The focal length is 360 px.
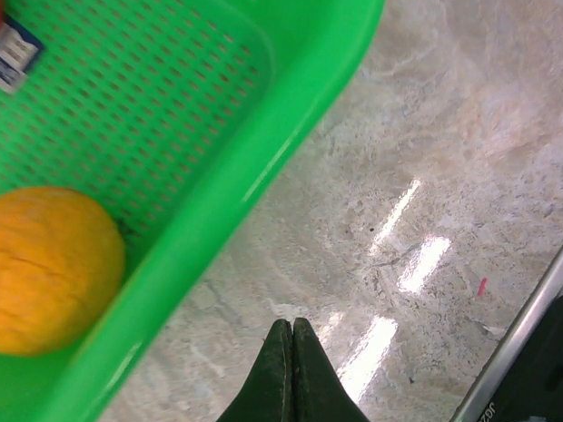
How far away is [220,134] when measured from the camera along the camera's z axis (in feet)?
0.655

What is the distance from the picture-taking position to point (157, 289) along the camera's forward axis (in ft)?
0.352

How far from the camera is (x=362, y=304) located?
198 millimetres

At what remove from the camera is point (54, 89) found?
202 millimetres

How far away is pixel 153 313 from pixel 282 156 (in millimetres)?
62

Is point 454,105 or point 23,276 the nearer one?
point 23,276

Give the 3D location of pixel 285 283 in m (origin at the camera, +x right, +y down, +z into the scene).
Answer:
(0.002, 0.041, 0.200)

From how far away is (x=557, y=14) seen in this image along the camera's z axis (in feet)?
0.623

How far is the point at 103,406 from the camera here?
11.0 centimetres

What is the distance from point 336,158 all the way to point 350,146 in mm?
10

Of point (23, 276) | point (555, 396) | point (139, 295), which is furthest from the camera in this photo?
point (555, 396)

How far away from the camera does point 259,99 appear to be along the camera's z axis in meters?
0.197

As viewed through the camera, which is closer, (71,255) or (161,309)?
(161,309)

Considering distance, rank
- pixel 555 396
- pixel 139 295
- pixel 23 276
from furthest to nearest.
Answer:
pixel 555 396 → pixel 23 276 → pixel 139 295

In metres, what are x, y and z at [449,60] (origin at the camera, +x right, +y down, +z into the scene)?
(0.093, -0.083, 0.193)

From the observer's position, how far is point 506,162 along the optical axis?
0.192 metres

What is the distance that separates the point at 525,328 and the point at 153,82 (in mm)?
249

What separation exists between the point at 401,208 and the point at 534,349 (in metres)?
0.106

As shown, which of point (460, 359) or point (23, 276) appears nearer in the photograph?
point (23, 276)

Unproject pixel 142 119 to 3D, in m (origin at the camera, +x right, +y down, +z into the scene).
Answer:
(-0.079, -0.052, 0.201)

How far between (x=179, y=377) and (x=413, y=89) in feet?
0.691

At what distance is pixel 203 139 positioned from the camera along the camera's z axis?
20.0 centimetres

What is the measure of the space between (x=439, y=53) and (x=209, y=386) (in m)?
0.228
